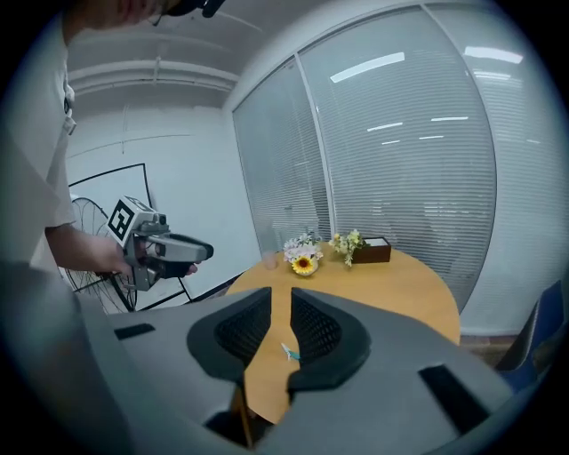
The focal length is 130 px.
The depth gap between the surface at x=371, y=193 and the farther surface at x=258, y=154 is 61.7 centimeters.
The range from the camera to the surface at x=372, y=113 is 59.3 centimeters.
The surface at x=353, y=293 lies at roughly 46.8 centimeters from the camera.
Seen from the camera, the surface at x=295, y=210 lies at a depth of 126.3 centimeters.
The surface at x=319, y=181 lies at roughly 101.0 centimeters from the camera.
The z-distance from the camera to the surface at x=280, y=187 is 131.3 centimeters.
